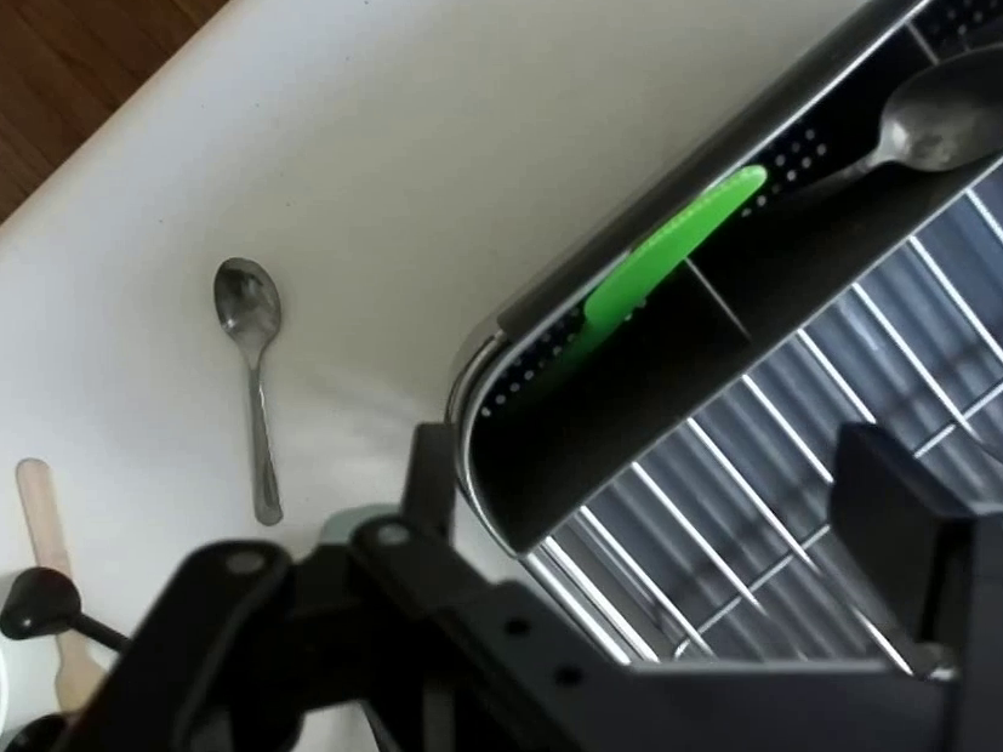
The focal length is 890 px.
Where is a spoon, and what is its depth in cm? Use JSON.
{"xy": [969, 106], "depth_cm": 26.8}
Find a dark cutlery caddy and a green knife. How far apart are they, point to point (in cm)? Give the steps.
Dark cutlery caddy: at (598, 448), depth ~ 30.2 cm
Green knife: at (673, 250), depth ~ 27.6 cm
Offset in the image plane ~ 6.7 cm
Depth offset = 30.2 - 27.6 = 2.6 cm
Distance = sqrt(offset in the image plane**2 + depth offset**2) = sqrt(6.7**2 + 2.6**2) = 7.2 cm
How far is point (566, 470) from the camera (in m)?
0.305
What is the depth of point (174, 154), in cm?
41.1
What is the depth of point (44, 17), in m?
1.283
